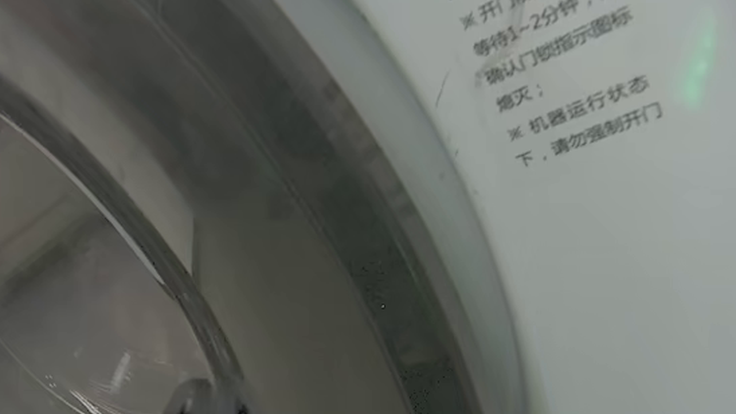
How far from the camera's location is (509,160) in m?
0.129

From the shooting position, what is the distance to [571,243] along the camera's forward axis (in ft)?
0.437

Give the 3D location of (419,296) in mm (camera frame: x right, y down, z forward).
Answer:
(9, 16, 124)

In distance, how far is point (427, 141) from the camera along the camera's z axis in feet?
0.406

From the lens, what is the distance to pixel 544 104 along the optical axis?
125mm

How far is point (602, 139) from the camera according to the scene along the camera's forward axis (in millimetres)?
124

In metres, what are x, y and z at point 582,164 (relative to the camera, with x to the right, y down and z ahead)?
(0.035, -0.007, 0.127)

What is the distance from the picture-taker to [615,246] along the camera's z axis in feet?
0.432

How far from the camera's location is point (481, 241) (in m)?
0.131

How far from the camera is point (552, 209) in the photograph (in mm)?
131

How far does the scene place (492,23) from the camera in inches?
4.81
